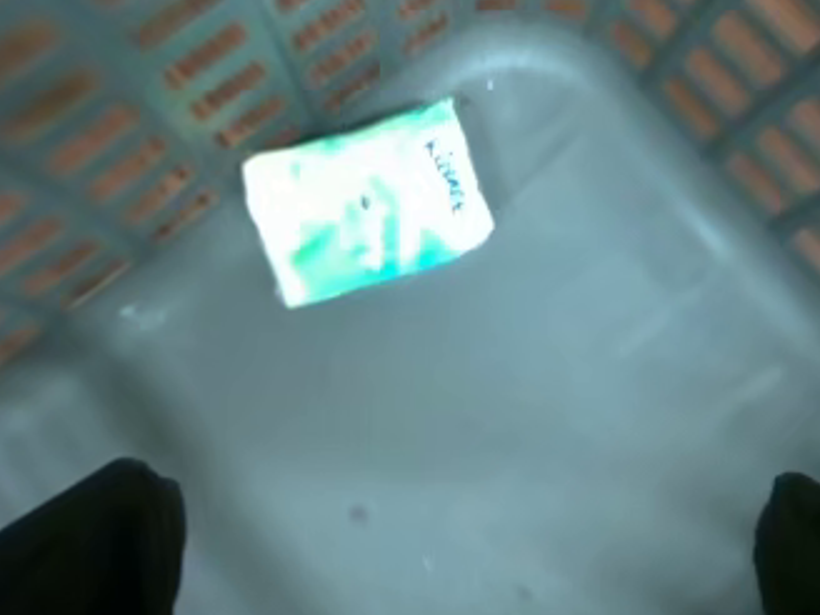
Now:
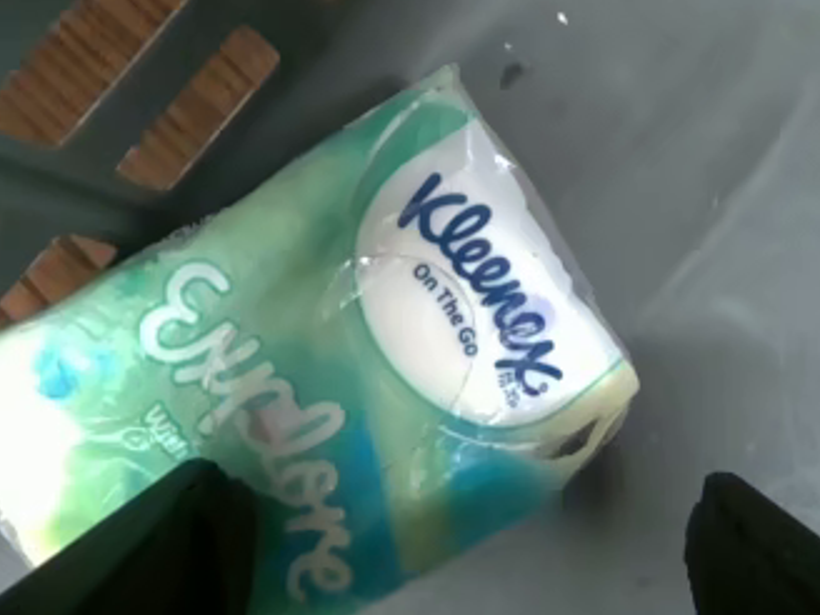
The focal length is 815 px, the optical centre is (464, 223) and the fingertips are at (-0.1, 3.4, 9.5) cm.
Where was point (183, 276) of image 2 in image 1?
[348, 148]
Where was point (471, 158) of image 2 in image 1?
[451, 133]
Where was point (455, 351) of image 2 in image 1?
[437, 193]
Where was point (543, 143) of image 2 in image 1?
[473, 134]
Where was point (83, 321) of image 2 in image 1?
[309, 155]
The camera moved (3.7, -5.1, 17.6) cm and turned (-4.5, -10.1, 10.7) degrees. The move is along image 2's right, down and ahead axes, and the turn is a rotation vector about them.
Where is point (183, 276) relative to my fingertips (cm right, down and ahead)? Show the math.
Same point in image 1: (348, 148)
Lens distortion: small
Corrected for the turn = (348, 148) rotated by (4.5, 10.1, -10.7) degrees = (473, 94)
Disparity in x = 473 - 183 = 290 px
Pixels from centre = 473 - 464 = 9 px
Depth = (focal length * move right - pixels from centre * move ahead) / disparity = (815 * 3.7 - 9 * 17.6) / 290 = (3015.5 - 158.4) / 290 = 2857.1 / 290 = 9.9 cm
Right of the camera = (x - centre x) * depth / focal length = (183 - 464) * 9.9 / 815 = -3.4 cm
Down from the camera = (y - centre y) * depth / focal length = (276 - 223) * 9.9 / 815 = 0.6 cm
From the fingertips = (right, down, depth) - fingertips = (-3.4, 0.6, 9.9) - (-0.1, 3.4, 9.5) = (-3.3, -2.8, 0.4) cm
Between the fingers? no
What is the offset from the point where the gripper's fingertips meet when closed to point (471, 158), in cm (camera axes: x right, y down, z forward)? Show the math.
Same point in image 1: (451, 133)
Lens distortion: small
Corrected for the turn = (451, 133) rotated by (4.5, 10.1, -10.7) degrees = (573, 57)
Disparity in x = 573 - 471 = 102 px
Pixels from centre = 573 - 464 = 109 px
Depth = (focal length * move right - pixels from centre * move ahead) / disparity = (815 * 3.7 - 109 * 17.6) / 102 = (3015.5 - 1918.4) / 102 = 1097.1 / 102 = 10.8 cm
Right of the camera = (x - centre x) * depth / focal length = (471 - 464) * 10.8 / 815 = 0.1 cm
Down from the camera = (y - centre y) * depth / focal length = (158 - 223) * 10.8 / 815 = -0.9 cm
From the fingertips = (right, down, depth) - fingertips = (0.1, -0.9, 10.8) - (-0.1, 3.4, 9.5) = (0.2, -4.3, 1.3) cm
Between the fingers? no
